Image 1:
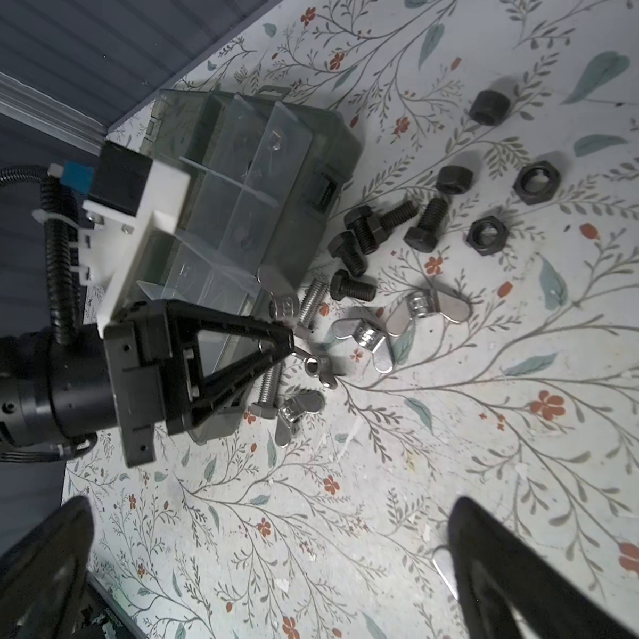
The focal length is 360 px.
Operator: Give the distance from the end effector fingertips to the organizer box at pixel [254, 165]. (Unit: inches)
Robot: About 11.1 in from the organizer box at pixel [254, 165].
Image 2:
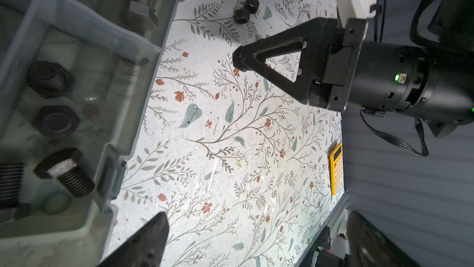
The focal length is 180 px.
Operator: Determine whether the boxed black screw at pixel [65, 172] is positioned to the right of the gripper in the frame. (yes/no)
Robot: No.
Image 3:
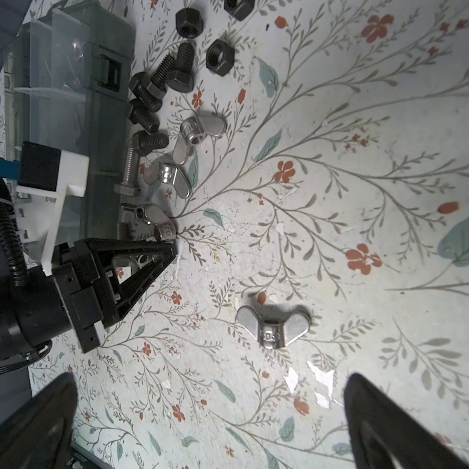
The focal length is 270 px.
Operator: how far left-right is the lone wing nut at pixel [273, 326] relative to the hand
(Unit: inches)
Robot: About 1.9 in right.
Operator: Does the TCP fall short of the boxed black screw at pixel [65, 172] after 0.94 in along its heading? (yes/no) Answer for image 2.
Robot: Yes.
